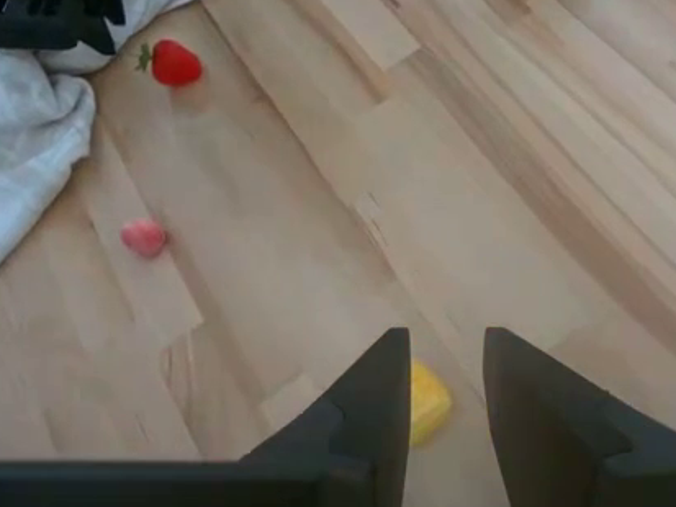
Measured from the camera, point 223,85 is 49.7 centimetres away.
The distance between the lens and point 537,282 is 36.4 centimetres.
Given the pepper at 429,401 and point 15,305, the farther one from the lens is point 15,305.
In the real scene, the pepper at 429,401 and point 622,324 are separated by 14.5 centimetres, point to point.
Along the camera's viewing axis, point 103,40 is 43.8 centimetres out.
